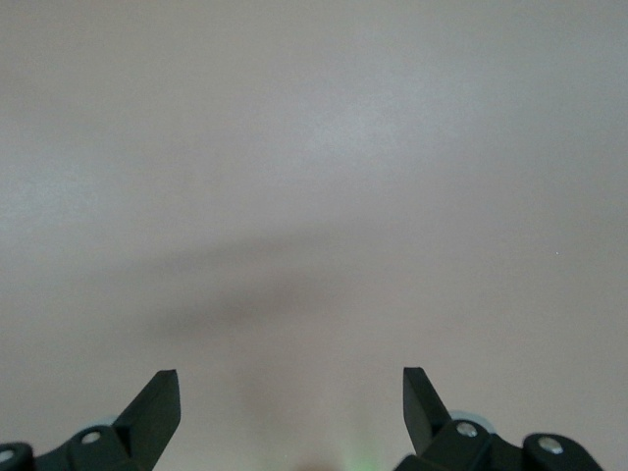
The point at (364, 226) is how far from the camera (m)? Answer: About 0.62 m.
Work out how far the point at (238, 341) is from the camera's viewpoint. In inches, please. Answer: About 26 in.
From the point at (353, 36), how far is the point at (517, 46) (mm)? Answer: About 249 mm.
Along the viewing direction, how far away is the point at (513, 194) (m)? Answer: About 0.61 m.
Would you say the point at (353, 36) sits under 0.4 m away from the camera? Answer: No.
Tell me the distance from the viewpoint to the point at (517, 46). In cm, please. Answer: About 57 cm.
